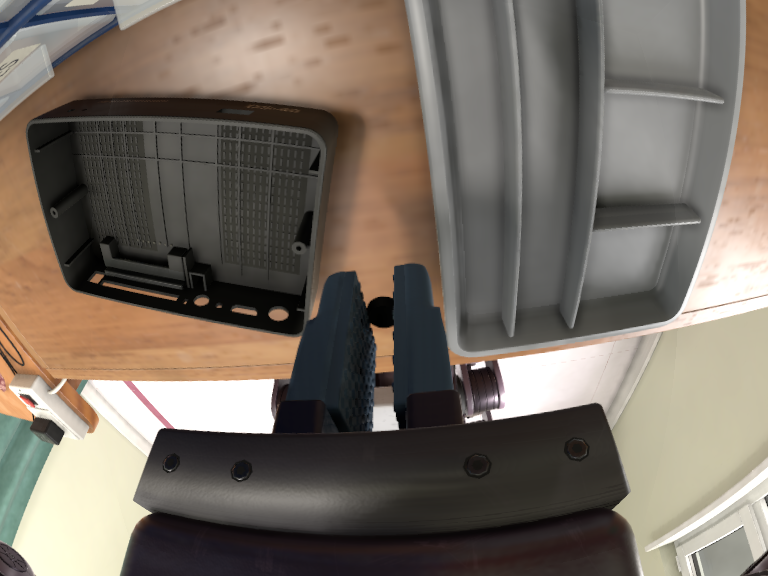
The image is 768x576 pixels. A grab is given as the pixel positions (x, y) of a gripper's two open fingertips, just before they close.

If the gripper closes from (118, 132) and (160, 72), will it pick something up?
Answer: No

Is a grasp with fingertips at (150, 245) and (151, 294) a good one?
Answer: Yes

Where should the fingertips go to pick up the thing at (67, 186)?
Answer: [[168, 138], [195, 66]]

